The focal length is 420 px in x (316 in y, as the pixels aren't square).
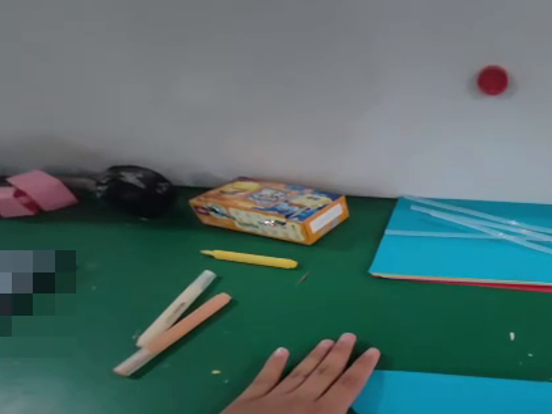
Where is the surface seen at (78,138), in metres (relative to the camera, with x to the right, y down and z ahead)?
(-0.236, -0.102, 0.788)

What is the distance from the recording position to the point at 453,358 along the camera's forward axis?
12.23 inches

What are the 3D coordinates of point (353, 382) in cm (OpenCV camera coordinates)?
(4.4, 17.3, 30.4)

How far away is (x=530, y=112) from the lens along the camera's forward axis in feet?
1.774

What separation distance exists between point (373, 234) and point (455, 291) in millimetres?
160

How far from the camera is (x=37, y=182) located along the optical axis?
69.5 cm

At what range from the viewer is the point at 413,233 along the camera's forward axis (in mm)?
499

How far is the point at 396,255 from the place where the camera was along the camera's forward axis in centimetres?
46.5

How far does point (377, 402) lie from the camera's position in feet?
0.945

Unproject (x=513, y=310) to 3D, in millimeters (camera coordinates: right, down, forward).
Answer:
(210, 118, 351)

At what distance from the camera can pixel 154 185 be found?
628 millimetres

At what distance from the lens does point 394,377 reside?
0.305 m

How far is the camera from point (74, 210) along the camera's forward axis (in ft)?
2.330
